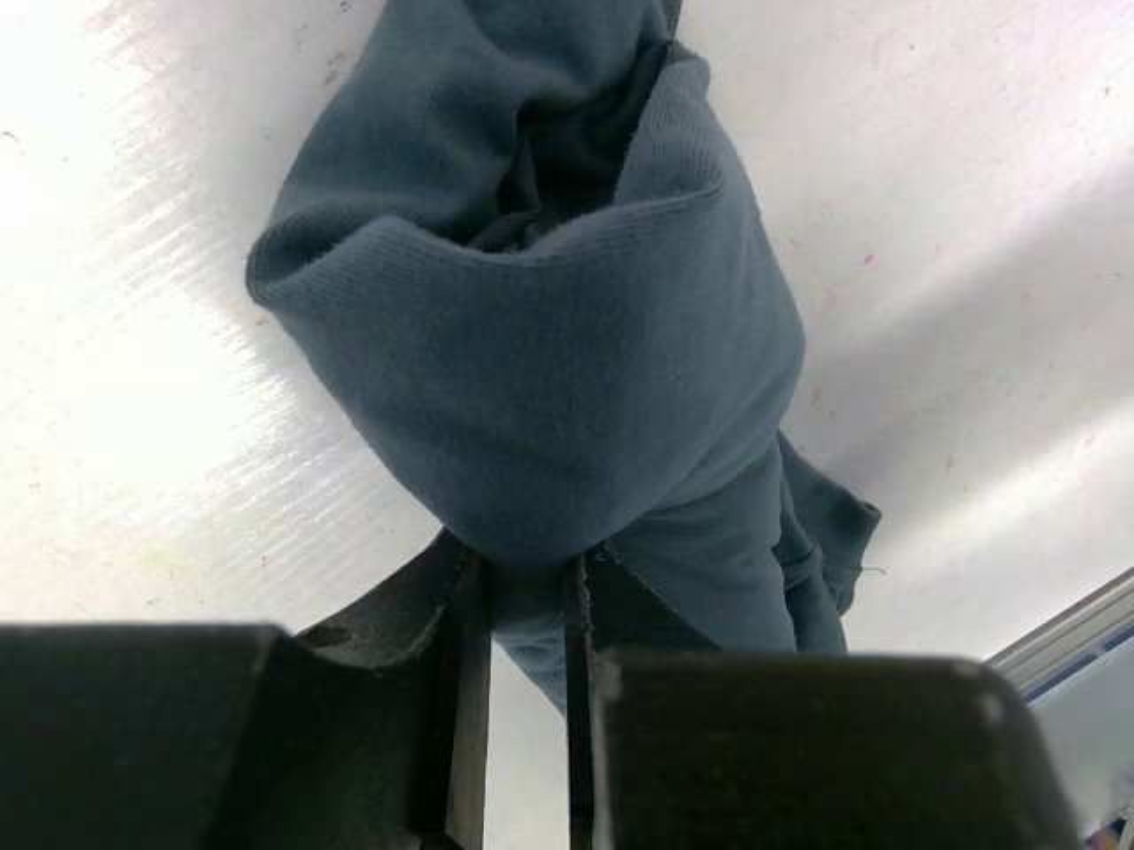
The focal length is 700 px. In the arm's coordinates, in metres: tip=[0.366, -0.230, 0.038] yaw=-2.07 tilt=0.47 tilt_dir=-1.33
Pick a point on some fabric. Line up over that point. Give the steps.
Fabric: at (514, 257)
Spot straight below the gripper: (502, 442)
Offset right in the image ≈ -0.009 m
Offset up in the image ≈ 0.064 m
Image right, in the arm's axes = (cos(yaw), sin(yaw)) = (cos(-2.07), sin(-2.07)) = (-0.479, -0.878)
Image up, in the arm's axes = (-sin(yaw), cos(yaw)) = (0.878, -0.479)
Move = offset right * image right + offset up * image up = -0.009 * (-0.479, -0.878) + 0.064 * (0.878, -0.479) = (0.061, -0.023) m
Goal = tip + move = (0.366, -0.230) + (0.061, -0.023) = (0.427, -0.253) m
Distance to move = sqrt(0.061^2 + (-0.023)^2) = 0.065 m
Lined up already (within 0.02 m)? 0.065 >= 0.02, so no
